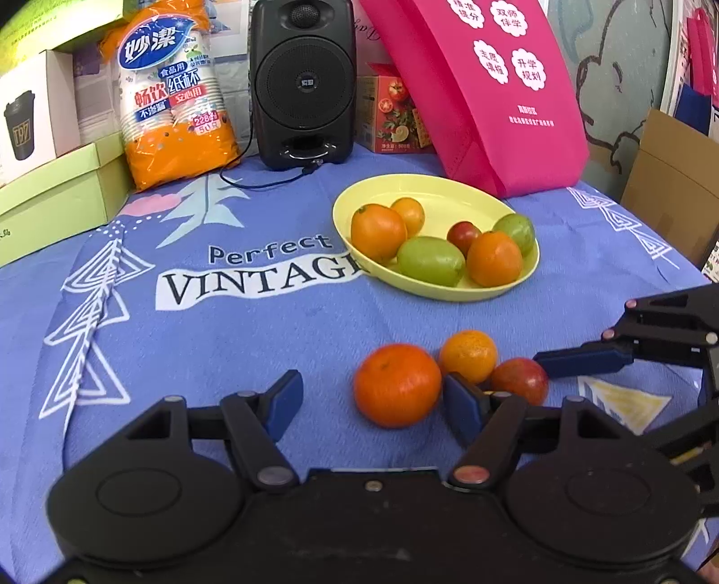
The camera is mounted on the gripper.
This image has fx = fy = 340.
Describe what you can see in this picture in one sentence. A black gripper reaches toward some round fruits on a blue patterned tablecloth, with a yellow plate of fruit, a black speaker, a pink bag, boxes and an orange package of paper cups behind them.
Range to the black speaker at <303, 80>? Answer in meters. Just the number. 0.321
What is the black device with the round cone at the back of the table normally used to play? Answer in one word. Audio
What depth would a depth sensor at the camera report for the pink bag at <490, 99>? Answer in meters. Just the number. 0.336
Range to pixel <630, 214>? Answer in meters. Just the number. 0.389
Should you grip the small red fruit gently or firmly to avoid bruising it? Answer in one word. Gently
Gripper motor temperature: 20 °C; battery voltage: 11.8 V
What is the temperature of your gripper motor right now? My gripper motor is at 20 °C.
